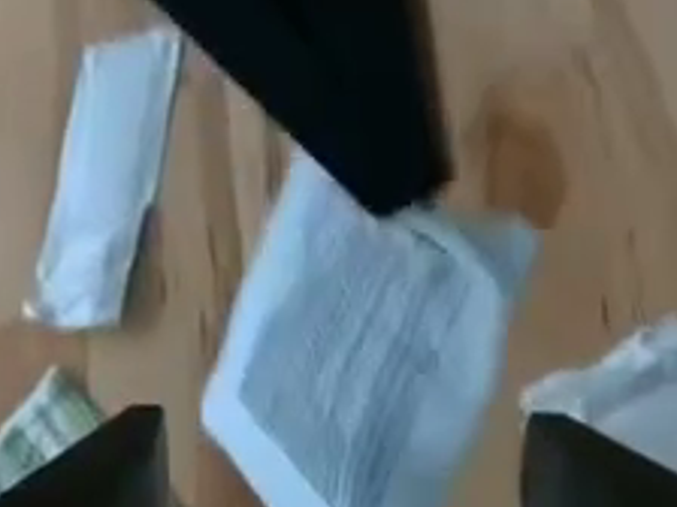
What's the distance to the spot at pixel x=300, y=31 from the camera position (centimetres)? Just the number. Answer: 10.1
Does the spot at pixel x=636, y=176 lie beyond 9 cm of the camera? Answer: yep
Is the spot at pixel x=451, y=137 at less than 32 cm from the camera? Answer: yep
In this picture, how far from the camera is the spot at pixel x=1, y=351 (centimetres)? Just the number. Answer: 24.6
What is the distance between the spot at pixel x=451, y=137 and the spot at pixel x=58, y=279, measured point to point (centimetres)? Just the number. Answer: 10.6
